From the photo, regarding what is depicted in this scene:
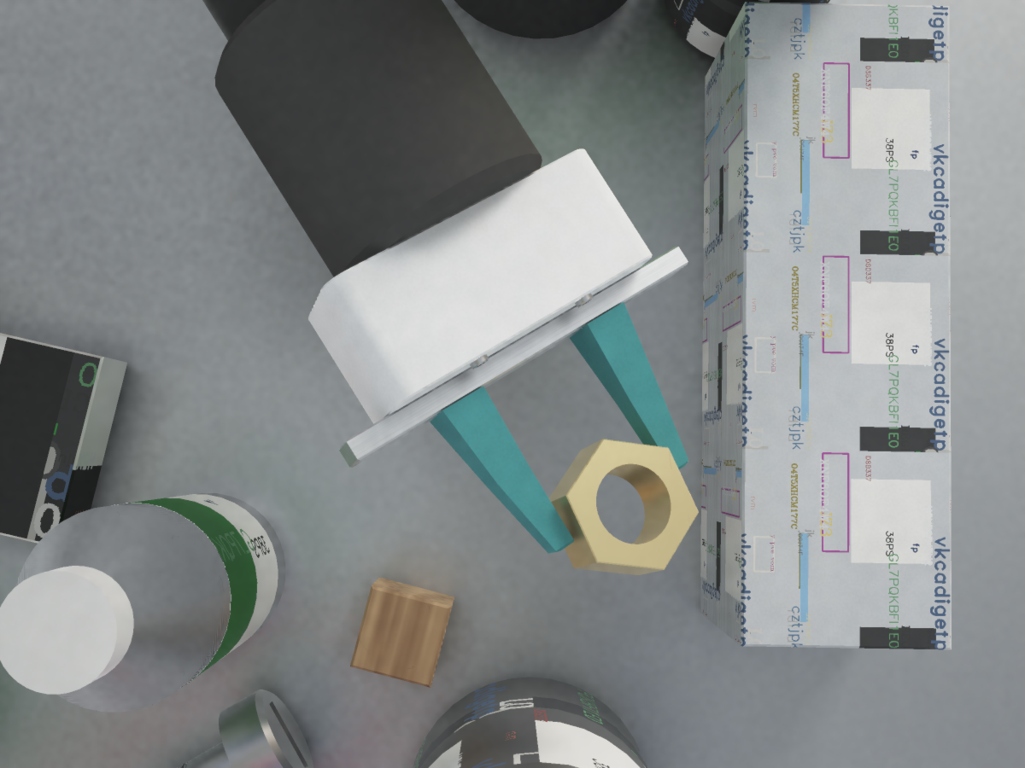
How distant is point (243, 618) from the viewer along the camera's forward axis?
36.6 cm

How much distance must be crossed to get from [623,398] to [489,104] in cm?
8.5

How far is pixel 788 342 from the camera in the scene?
1.187ft

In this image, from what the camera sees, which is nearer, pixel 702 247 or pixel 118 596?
pixel 118 596

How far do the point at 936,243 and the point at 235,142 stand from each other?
0.25 metres

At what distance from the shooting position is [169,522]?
13.03 inches

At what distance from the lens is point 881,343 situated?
0.36 meters

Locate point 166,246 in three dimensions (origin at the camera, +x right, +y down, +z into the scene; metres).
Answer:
(-0.130, -0.052, 0.439)

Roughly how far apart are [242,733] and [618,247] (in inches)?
8.39

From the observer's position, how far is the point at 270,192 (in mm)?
440

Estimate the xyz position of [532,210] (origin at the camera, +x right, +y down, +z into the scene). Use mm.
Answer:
(5, -45, 302)

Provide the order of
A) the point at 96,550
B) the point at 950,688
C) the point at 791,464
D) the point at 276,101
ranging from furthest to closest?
the point at 950,688, the point at 791,464, the point at 96,550, the point at 276,101

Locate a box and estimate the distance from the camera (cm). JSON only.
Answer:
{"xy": [828, 328], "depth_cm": 36.2}

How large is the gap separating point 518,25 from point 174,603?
0.24 metres

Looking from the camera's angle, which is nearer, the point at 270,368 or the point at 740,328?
the point at 740,328

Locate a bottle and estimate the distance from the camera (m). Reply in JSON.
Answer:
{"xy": [140, 599], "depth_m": 0.306}

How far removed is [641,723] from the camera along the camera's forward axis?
0.43m

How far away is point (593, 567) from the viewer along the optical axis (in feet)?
1.00

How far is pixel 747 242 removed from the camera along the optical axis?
364 millimetres
